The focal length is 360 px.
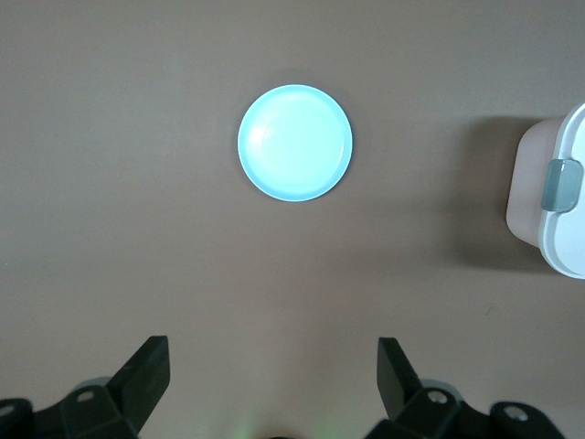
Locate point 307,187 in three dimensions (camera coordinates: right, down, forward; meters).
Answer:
(0.020, -0.061, 0.594)

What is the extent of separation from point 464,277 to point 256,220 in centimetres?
38.0

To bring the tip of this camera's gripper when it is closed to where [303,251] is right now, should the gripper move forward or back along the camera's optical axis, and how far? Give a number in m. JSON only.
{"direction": "forward", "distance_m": 0.458}

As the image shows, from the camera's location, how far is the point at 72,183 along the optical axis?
61.5cm

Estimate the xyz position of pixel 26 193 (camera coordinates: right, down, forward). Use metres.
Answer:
(-0.476, -0.053, 0.621)

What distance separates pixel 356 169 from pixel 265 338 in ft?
1.14

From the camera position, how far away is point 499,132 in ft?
1.89

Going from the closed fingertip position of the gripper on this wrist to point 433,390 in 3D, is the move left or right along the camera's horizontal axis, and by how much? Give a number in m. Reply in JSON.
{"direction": "right", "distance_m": 0.053}

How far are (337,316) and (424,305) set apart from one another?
0.16 m

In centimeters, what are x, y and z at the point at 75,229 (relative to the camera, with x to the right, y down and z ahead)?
(-39.4, 1.0, 62.9)

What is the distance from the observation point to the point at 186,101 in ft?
1.92

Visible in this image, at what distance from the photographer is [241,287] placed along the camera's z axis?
2.095 feet

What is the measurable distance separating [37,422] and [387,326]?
0.61m

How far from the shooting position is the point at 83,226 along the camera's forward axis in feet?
2.06

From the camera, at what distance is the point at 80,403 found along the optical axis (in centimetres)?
10.0

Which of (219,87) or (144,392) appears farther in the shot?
(219,87)

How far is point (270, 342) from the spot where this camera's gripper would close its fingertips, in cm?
51.8

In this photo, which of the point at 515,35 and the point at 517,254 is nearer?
the point at 515,35

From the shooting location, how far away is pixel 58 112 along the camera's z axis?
594 mm

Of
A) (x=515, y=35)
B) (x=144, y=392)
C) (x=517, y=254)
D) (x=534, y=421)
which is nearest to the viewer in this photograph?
(x=534, y=421)

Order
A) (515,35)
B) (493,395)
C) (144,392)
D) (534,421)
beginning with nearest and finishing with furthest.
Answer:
(534,421)
(144,392)
(515,35)
(493,395)

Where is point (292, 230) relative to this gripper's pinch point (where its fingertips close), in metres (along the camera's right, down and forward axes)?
(0.006, -0.049, 0.453)

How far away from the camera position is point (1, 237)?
2.087 ft

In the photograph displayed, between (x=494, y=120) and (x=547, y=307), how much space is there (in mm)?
346

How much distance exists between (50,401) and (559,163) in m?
0.95

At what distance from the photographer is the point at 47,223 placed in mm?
629
